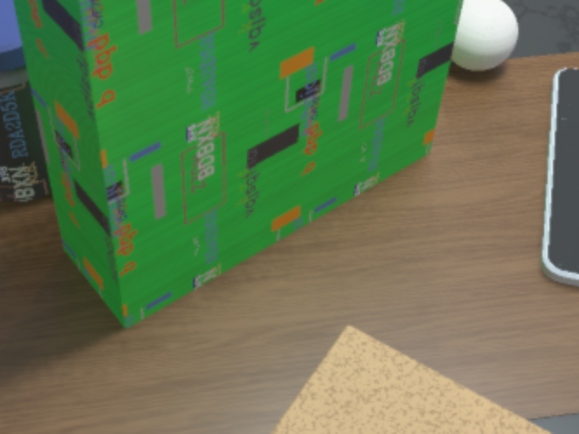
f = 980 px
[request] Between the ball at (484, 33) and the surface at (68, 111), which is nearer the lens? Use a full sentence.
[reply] Between the ball at (484, 33) and the surface at (68, 111), the nearer to the camera turns out to be the surface at (68, 111).
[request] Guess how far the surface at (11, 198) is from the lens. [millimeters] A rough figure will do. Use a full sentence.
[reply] The surface at (11, 198) appears at a camera distance of 496 mm.
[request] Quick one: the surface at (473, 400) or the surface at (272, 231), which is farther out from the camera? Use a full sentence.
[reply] In terms of distance to the camera, between the surface at (272, 231) and the surface at (473, 400) the larger belongs to the surface at (272, 231).
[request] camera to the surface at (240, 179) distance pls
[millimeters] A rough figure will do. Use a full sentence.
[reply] The z-distance from the camera to the surface at (240, 179) is 438 mm.
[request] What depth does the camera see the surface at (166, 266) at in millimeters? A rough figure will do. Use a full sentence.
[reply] The surface at (166, 266) appears at a camera distance of 445 mm.
